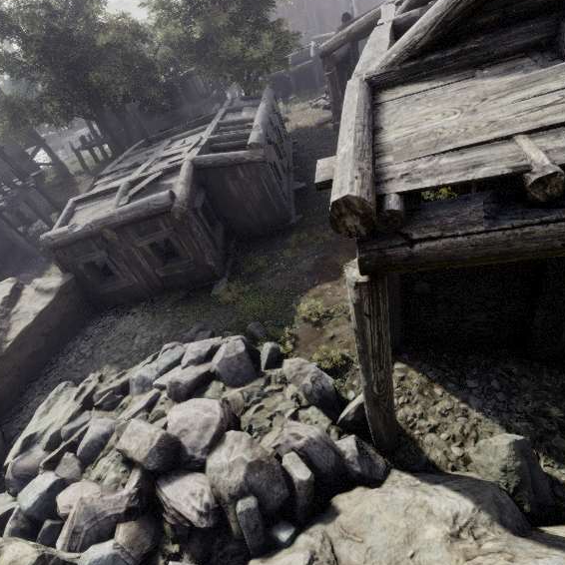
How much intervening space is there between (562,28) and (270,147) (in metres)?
9.76

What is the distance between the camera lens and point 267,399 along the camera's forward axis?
5924 millimetres

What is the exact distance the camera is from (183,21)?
17.1 metres

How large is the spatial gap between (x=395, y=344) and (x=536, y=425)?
241cm

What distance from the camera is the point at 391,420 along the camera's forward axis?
4733mm

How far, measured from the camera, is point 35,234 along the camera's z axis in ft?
66.4

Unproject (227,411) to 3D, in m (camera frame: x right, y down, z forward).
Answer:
(-0.89, 2.09, 5.29)

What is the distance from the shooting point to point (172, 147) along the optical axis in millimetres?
12826

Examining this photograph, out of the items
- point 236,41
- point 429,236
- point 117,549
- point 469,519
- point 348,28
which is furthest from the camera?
point 236,41

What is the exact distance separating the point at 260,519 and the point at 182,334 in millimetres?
5583

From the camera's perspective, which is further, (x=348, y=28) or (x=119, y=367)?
(x=348, y=28)

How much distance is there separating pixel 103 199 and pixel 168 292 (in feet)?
12.9

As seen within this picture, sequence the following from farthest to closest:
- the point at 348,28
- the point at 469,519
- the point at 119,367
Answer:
1. the point at 348,28
2. the point at 119,367
3. the point at 469,519

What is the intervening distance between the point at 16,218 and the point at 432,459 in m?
28.6

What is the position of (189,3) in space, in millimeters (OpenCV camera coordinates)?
(-5283, -15925, 17856)

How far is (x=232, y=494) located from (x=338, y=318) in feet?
13.8

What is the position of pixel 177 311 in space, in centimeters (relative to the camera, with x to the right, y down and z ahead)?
(-316, 87, 980)

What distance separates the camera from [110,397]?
7.04 metres

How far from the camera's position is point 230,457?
4624 millimetres

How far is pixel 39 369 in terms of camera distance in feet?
31.6

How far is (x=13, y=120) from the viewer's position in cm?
1977

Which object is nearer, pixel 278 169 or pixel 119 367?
pixel 119 367

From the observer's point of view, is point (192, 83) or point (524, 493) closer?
point (524, 493)
